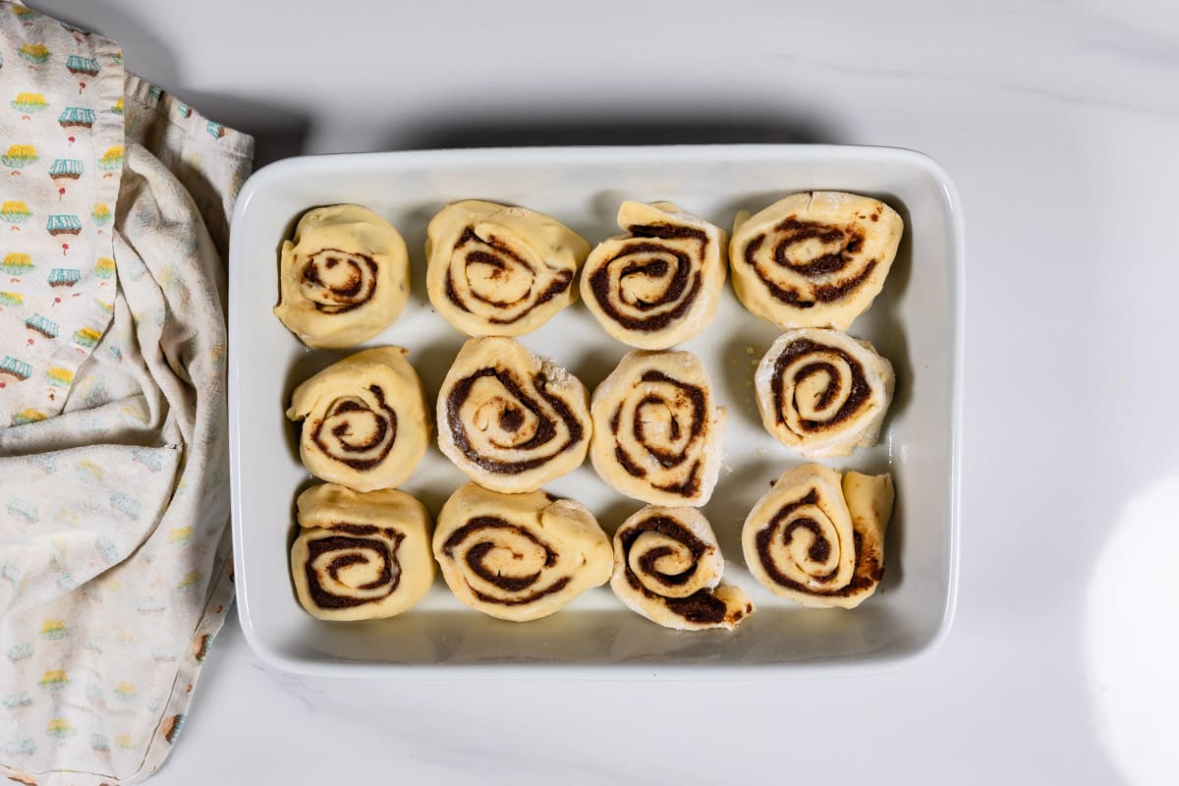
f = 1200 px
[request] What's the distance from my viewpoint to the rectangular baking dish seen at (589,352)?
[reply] Roughly 23.4 inches.
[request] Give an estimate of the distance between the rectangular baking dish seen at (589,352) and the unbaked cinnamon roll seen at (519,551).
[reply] Roughly 4.1 inches.
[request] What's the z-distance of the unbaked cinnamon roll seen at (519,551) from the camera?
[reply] Roughly 22.5 inches.
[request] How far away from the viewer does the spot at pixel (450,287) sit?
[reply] Roughly 22.2 inches.
